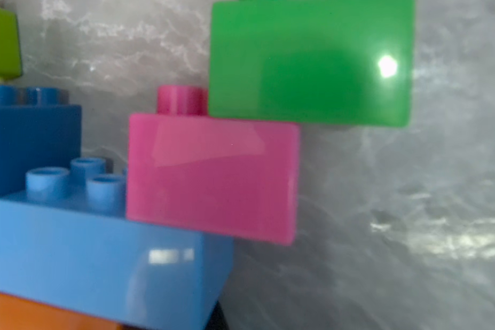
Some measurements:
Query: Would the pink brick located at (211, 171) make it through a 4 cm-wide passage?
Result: yes
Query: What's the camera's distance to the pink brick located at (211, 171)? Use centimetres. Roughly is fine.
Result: I'd say 6 cm.
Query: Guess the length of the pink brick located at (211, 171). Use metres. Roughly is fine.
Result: Probably 0.03 m.
